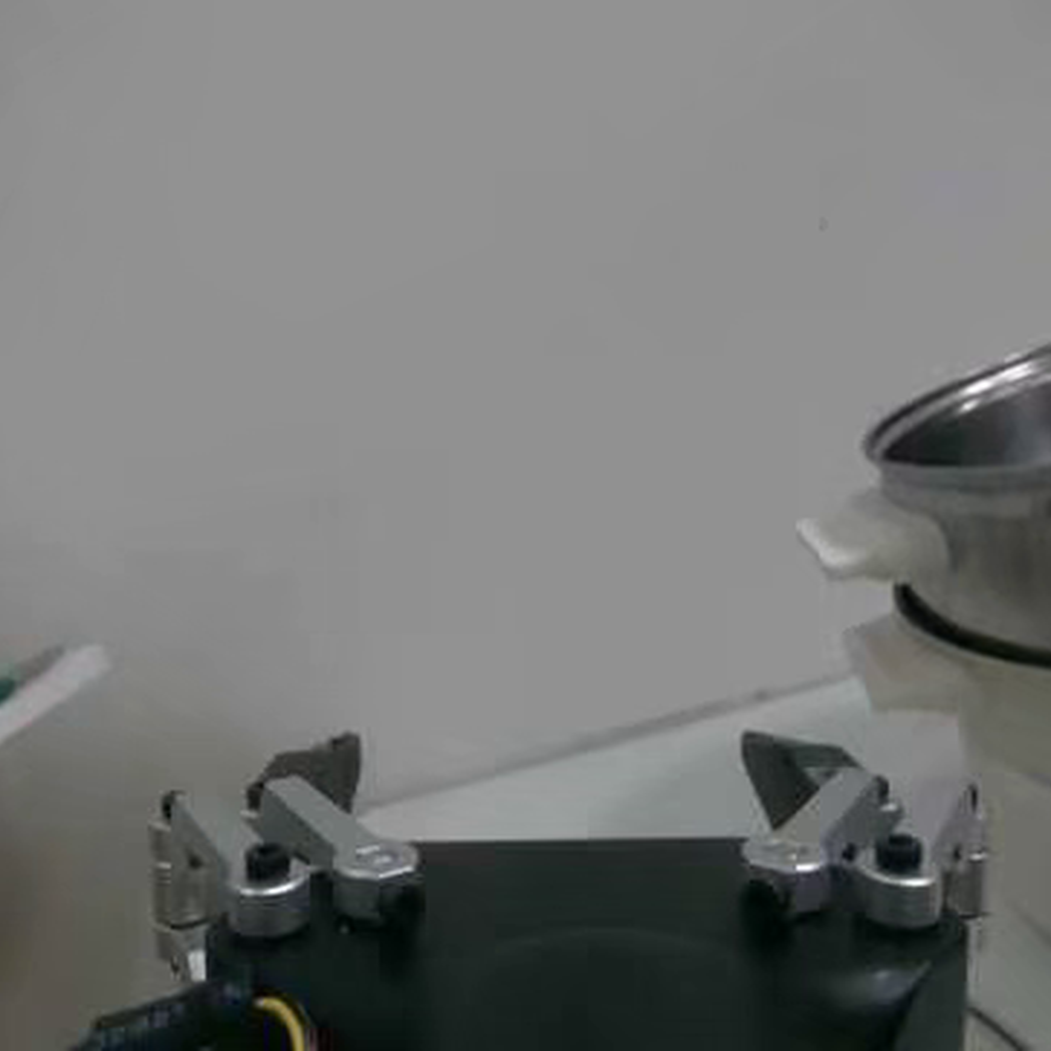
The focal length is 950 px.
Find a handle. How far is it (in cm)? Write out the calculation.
Position in the image: (878, 542)
Edges: (800, 535), (942, 535)
Size in pixels = 942 - 800 = 142 px
Real size: about 5.9 cm
Depth = focal length * real size / size in pixels = 950 * 5.9 / 142 = 39.5 cm
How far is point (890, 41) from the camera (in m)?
0.625
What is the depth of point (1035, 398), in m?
0.486
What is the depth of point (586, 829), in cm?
62.7
